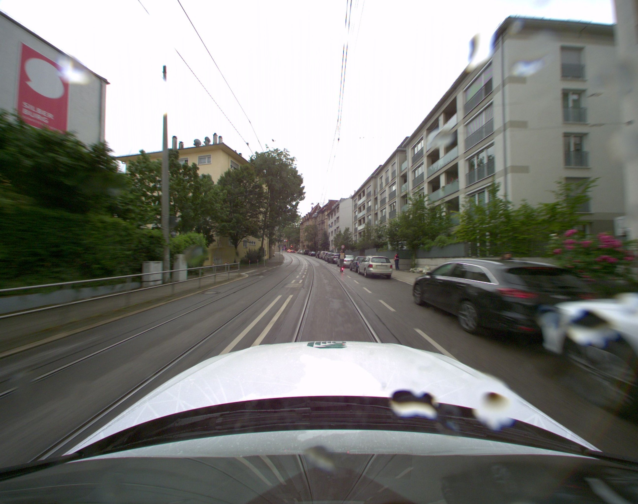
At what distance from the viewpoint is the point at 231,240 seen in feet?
120

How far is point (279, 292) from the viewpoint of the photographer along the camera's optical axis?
9448mm

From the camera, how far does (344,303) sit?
7.29 meters

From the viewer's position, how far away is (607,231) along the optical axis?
7.45 metres

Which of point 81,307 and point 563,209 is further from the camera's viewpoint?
point 563,209

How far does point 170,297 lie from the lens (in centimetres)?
798

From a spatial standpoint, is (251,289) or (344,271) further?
(344,271)

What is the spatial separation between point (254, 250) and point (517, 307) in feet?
135

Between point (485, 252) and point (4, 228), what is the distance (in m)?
19.2

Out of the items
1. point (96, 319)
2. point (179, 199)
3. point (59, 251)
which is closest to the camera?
point (96, 319)

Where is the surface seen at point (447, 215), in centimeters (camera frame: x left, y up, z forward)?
(-1101, 310, 2115)

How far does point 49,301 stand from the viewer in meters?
6.87

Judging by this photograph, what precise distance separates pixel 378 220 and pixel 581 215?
28.9m

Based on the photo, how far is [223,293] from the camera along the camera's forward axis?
9.32 meters

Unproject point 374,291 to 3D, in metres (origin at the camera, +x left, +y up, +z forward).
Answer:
(-2.05, -1.65, 9.64)

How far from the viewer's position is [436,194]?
23.3m

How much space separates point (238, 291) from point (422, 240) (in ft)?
48.8

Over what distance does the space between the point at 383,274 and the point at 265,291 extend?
8360mm

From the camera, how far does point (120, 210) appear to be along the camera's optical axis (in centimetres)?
1013

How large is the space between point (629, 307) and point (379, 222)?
39.0m

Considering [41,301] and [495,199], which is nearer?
[41,301]

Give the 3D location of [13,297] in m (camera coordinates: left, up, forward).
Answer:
(7.91, -1.18, 6.09)

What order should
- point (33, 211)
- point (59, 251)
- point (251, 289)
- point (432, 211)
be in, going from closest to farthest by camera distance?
point (33, 211), point (59, 251), point (251, 289), point (432, 211)
